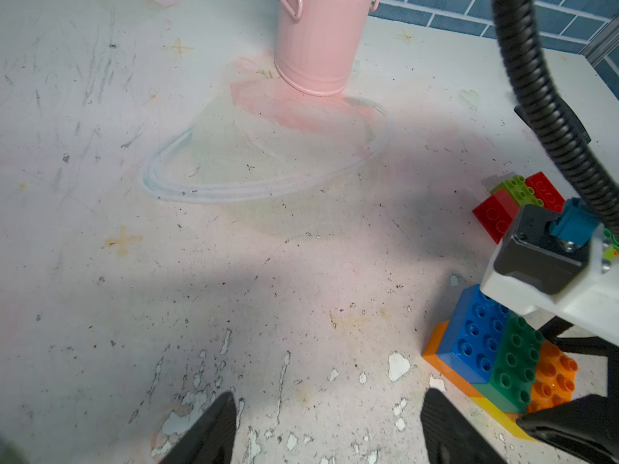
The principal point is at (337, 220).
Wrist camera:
Report x, y, z in cm for the pink cup, relative to the camera, with axes x forward, y left, z up. (25.2, 0.6, 19.2)
